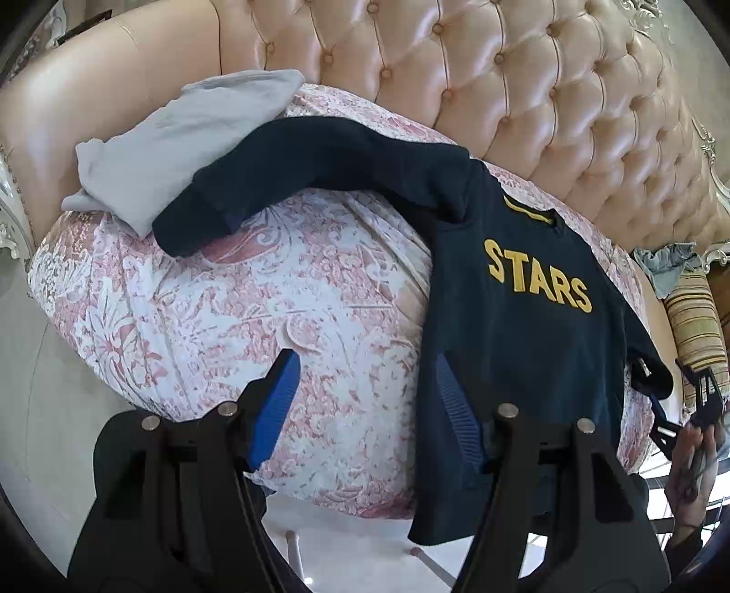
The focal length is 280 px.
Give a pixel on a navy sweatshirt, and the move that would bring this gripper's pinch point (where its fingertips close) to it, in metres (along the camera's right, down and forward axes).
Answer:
(524,310), offset (0.180, -0.010, 0.154)

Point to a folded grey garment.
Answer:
[182, 132]

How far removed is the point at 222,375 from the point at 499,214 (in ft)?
1.27

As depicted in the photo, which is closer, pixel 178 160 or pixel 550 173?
pixel 178 160

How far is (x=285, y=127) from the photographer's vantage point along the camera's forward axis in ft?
0.72

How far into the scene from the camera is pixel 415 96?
1.605 feet

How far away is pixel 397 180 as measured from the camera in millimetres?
277

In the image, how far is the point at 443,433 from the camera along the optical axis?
186 mm

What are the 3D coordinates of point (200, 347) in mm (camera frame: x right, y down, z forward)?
(-139, 49, 201)

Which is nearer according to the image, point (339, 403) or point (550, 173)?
point (339, 403)

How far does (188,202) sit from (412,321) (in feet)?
0.76

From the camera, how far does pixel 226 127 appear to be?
25.9 centimetres

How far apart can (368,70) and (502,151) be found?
0.35m

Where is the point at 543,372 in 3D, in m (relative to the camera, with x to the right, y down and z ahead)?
(0.186, 0.088, 0.245)

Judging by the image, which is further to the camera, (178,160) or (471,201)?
(471,201)

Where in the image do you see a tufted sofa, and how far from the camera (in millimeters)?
[524, 91], 412 millimeters

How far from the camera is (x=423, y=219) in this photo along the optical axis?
315mm

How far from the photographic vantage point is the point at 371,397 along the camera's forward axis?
0.730ft

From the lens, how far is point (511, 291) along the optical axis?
0.967 feet

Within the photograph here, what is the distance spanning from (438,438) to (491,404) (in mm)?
131
